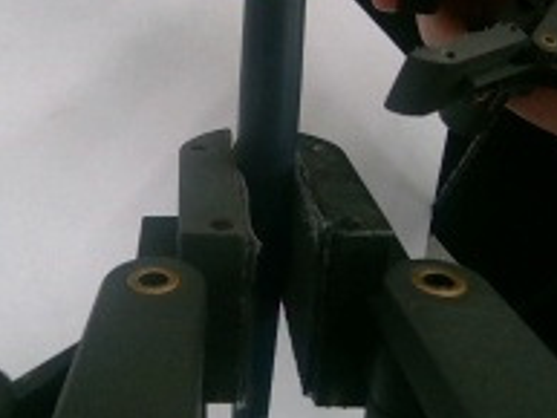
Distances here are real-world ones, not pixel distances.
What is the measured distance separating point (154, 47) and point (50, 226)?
0.124 m

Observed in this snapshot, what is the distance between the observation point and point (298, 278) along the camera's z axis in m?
0.089

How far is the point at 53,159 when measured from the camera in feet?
0.735

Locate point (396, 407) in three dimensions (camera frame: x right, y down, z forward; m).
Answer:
(0.013, 0.023, 0.075)

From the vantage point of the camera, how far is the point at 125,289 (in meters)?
0.070

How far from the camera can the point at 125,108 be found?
26.5 cm

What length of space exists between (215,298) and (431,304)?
25 millimetres

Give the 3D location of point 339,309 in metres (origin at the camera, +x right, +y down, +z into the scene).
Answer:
(0.007, 0.013, 0.081)

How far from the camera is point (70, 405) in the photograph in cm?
5.3

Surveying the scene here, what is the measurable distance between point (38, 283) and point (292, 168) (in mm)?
133

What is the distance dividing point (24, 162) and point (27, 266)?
1.59 inches

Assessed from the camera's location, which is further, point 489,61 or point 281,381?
point 281,381

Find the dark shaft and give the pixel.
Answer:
(269, 76)

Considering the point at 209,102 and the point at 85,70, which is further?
the point at 209,102

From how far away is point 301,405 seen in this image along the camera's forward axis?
0.258 meters

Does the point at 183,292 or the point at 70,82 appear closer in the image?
the point at 183,292

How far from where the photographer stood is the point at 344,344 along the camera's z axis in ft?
0.271

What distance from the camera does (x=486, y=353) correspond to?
0.212ft
